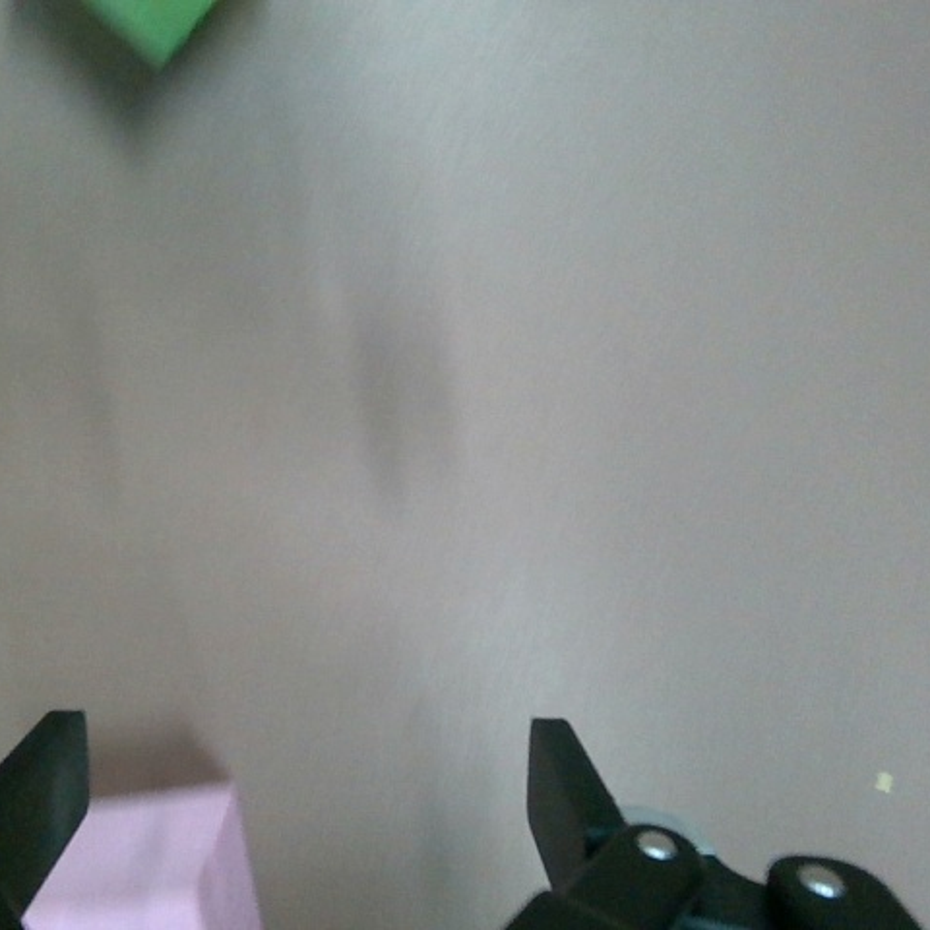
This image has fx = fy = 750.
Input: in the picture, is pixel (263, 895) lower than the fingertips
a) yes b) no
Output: a) yes
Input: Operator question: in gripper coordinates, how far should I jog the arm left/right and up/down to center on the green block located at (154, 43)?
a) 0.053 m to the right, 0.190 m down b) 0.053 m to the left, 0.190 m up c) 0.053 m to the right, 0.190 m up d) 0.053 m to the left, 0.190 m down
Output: b) 0.053 m to the left, 0.190 m up
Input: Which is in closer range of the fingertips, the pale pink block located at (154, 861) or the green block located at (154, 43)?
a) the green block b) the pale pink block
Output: b) the pale pink block
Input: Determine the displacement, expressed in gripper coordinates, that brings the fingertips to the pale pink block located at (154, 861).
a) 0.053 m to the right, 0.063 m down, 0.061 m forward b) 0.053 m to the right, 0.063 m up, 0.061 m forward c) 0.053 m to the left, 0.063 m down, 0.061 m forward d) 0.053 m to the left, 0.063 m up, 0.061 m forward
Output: c) 0.053 m to the left, 0.063 m down, 0.061 m forward
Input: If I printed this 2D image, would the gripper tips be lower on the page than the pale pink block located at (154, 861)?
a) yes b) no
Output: b) no
